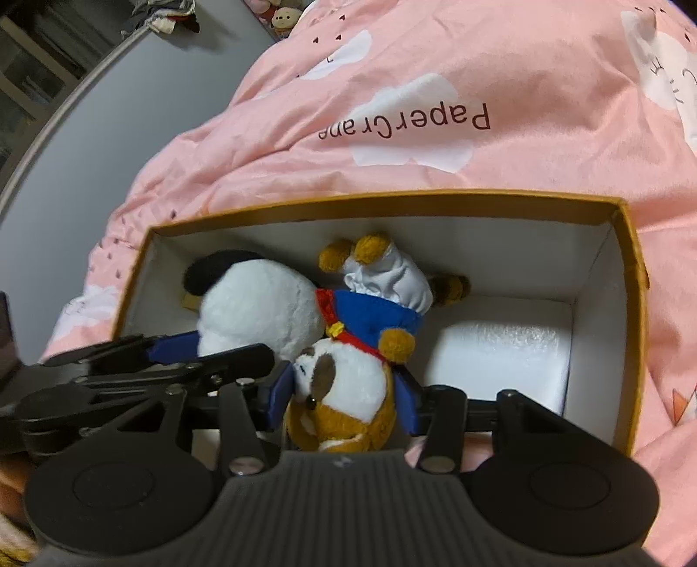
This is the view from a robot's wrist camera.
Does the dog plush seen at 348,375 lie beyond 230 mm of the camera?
No.
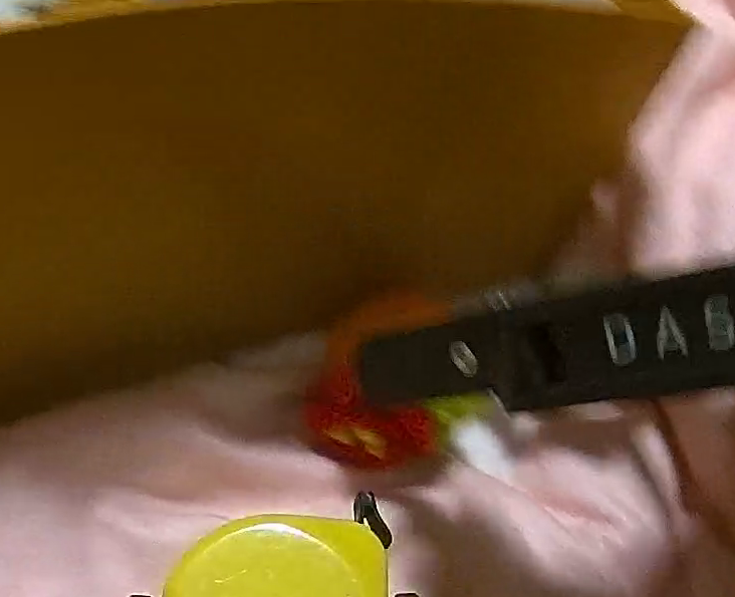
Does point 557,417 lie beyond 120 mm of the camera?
Yes.
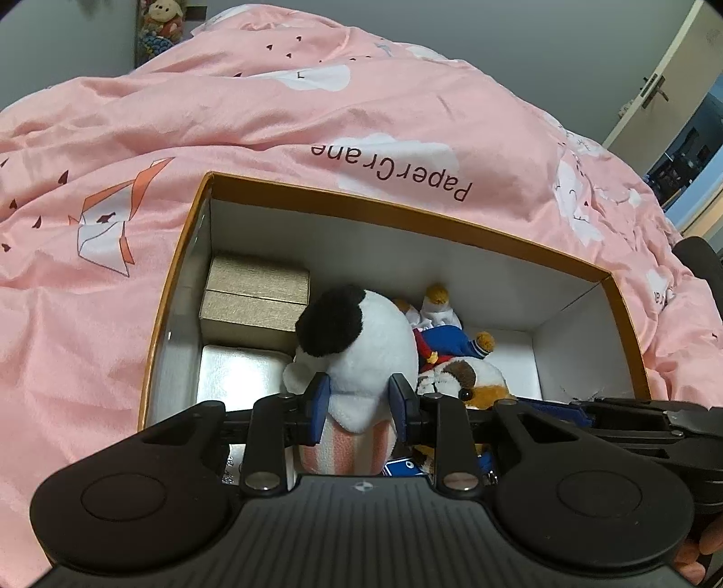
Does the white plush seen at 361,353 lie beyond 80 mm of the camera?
Yes.
